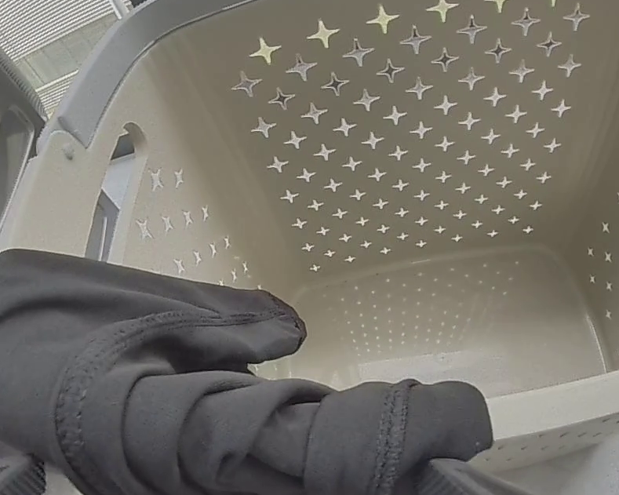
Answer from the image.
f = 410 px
The range from the camera to the spot at <202, 59> is 0.26 m.
The range from the camera to the spot at <93, 13> is 0.55 m.
The range from the camera to the spot at <475, 164> is 0.36 m.
The range from the camera to the spot at <377, 51> is 0.27 m.
The range from the camera to the spot at <412, 191> is 0.38 m.
The range from the camera to the spot at <102, 488> is 0.09 m.
The scene depth at the spot at <30, 16> is 0.53 m.
